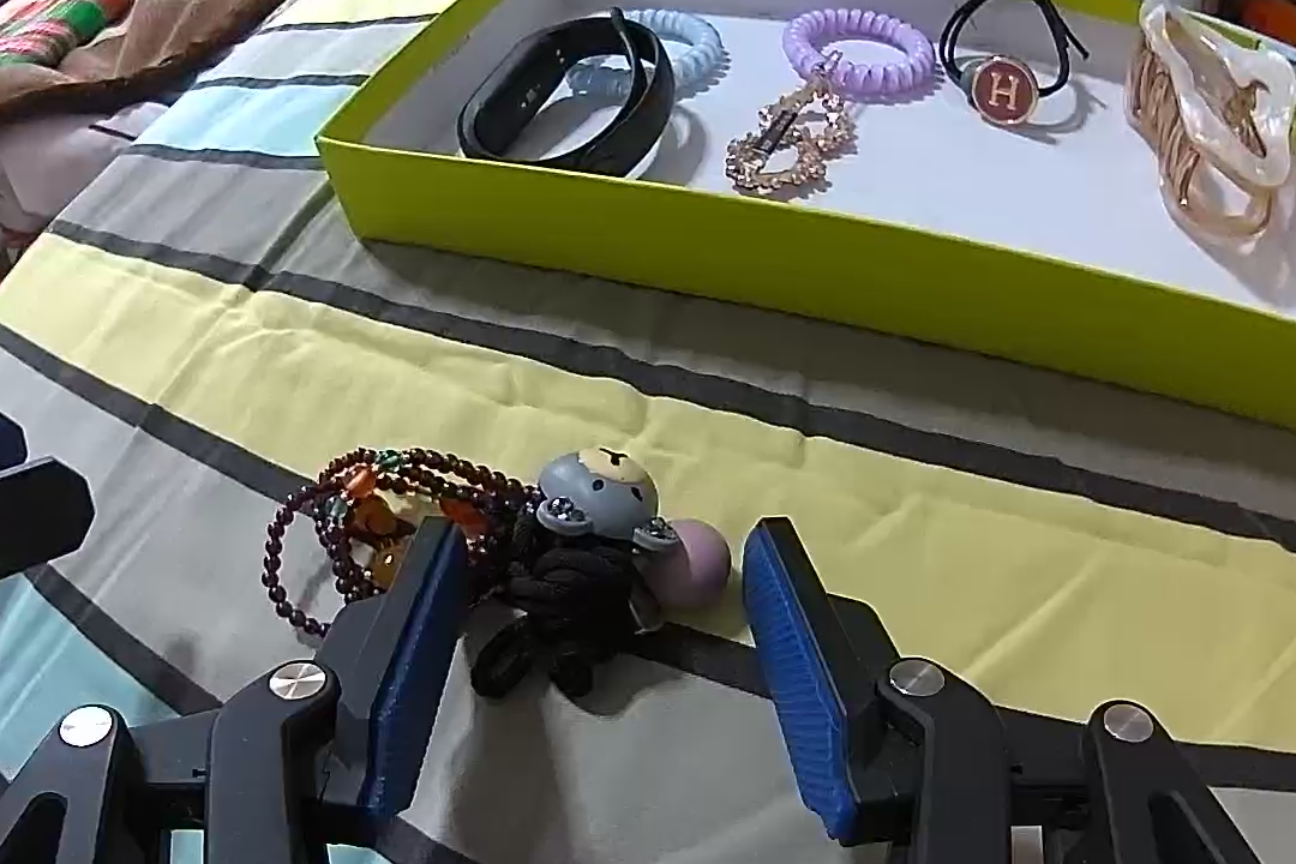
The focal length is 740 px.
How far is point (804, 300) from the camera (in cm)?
15.1
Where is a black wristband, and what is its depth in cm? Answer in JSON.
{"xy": [495, 119], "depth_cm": 19.9}
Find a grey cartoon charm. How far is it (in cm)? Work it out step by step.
Position in the image: (601, 492)
Edge pixels: (539, 483), (658, 506)
Apparent size = √((658 - 539)² + (506 - 483)²) = 121 px
True size ≈ 2.0 cm
Distance from the camera = focal length × true size / apparent size = 740 × 2.0 / 121 = 12.2 cm
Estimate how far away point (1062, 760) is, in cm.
6.3
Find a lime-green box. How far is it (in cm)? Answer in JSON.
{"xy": [1074, 270], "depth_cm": 11.3}
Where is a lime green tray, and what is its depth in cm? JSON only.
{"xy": [808, 259], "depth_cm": 14.1}
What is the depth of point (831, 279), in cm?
14.3
